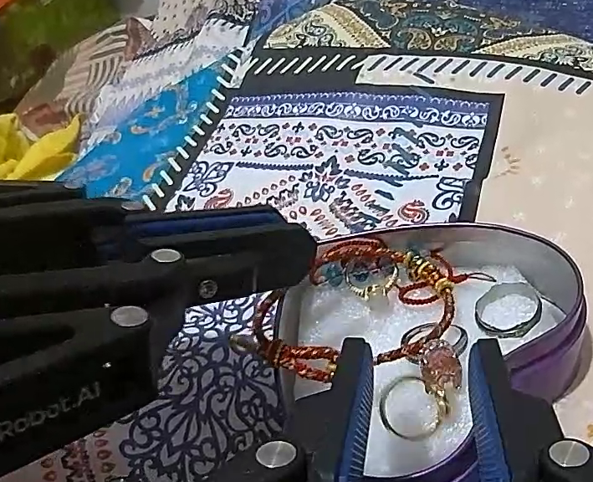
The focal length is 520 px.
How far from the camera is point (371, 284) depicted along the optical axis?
0.595 ft

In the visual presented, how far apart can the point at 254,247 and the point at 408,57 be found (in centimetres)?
20.0

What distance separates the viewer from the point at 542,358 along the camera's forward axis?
5.06 inches

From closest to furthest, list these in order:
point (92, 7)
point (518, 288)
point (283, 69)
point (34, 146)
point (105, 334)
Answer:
point (105, 334) < point (518, 288) < point (283, 69) < point (34, 146) < point (92, 7)

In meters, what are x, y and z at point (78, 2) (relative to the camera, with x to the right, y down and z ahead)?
(-0.781, -0.780, 1.516)

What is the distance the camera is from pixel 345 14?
0.328 m

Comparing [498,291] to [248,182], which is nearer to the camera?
[498,291]

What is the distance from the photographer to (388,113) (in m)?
0.271

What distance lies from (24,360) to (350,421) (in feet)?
0.193

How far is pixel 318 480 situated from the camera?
3.02 inches

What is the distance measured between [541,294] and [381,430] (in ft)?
0.212

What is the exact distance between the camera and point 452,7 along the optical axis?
0.316 m

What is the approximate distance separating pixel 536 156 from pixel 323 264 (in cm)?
12.0

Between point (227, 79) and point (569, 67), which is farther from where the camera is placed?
point (227, 79)

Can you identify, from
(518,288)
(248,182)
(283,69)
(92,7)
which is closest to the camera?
(518,288)

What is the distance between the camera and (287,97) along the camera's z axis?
305 mm

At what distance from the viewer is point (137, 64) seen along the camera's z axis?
0.625 metres

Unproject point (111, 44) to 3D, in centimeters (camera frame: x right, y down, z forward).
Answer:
(-43.1, -42.3, 104.9)

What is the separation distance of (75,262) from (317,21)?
0.845 ft

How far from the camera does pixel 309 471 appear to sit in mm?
79

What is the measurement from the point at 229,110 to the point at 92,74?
866mm

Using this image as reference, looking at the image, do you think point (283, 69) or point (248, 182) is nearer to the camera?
point (248, 182)

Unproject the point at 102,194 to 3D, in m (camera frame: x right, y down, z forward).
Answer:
(-0.120, -0.027, 0.301)
